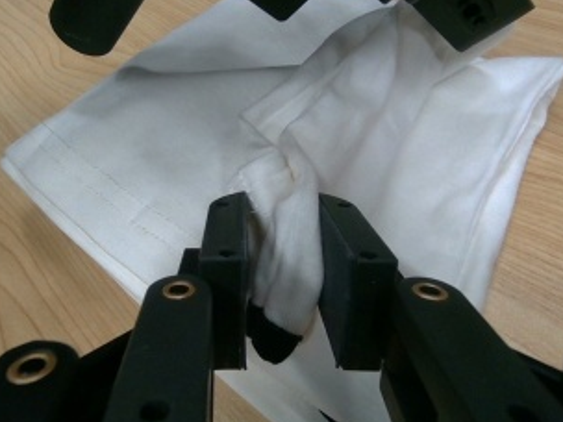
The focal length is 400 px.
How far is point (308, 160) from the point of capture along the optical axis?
0.13 m

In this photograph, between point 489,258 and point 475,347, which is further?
point 489,258

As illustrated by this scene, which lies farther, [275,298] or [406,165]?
[406,165]

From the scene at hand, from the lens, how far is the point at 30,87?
0.23m

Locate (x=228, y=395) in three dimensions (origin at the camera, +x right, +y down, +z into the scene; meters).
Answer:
(-0.014, 0.049, 0.105)

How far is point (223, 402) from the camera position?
0.11 metres

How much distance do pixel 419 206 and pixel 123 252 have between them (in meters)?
0.11

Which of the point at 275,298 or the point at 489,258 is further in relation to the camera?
the point at 489,258

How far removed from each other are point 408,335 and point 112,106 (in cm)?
18.8

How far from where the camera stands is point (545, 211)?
0.15 meters

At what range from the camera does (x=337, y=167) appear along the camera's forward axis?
137 mm

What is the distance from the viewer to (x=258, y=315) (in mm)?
90

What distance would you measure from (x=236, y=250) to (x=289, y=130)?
7.2 centimetres

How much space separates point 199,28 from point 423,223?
0.555 feet

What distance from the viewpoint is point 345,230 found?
0.09 metres

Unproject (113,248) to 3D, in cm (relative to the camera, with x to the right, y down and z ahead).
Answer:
(-6.7, 1.5, 15.5)

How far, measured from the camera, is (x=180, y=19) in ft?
0.83
